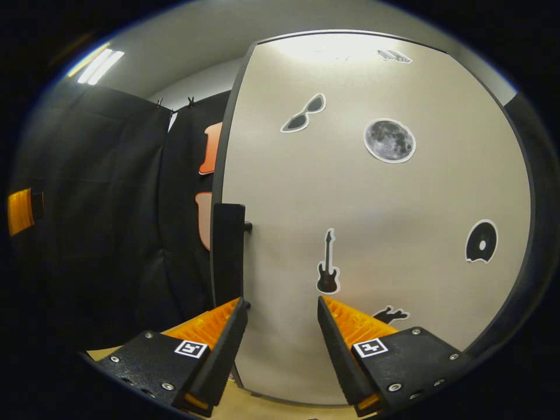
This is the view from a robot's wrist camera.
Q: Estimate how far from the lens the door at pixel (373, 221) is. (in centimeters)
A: 13.6
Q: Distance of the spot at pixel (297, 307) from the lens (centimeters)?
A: 15.5
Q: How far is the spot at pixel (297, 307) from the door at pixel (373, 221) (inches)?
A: 4.4
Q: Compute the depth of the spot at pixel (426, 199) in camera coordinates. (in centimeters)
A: 11.9
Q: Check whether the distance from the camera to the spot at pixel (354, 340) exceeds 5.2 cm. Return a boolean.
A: True
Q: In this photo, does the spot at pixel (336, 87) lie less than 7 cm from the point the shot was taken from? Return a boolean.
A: False
